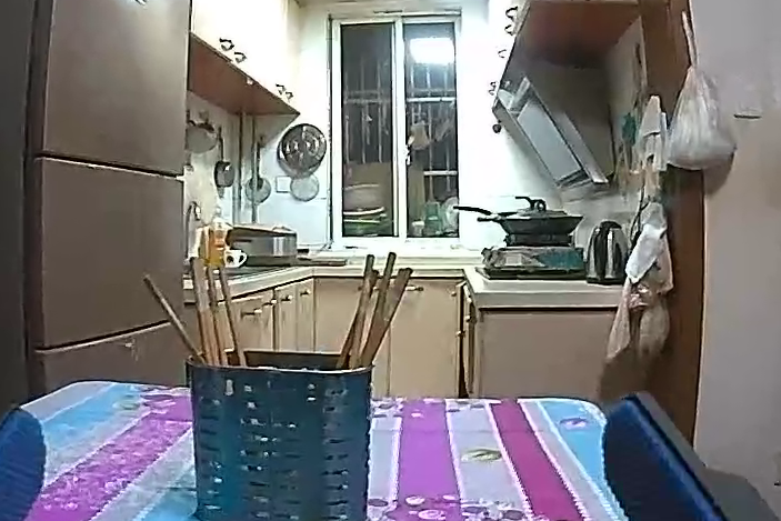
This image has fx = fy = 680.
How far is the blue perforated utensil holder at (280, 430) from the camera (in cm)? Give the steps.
Actual span ≈ 14.2 cm
Edge pixels: (193, 443), (368, 443)
Apparent span = 368 - 193 = 175 px
Distance = focal length × actual span / apparent span = 680 × 14.2 / 175 = 55.2 cm
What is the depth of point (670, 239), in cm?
162.5
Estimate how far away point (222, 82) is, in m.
3.101
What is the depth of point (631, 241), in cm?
208.8
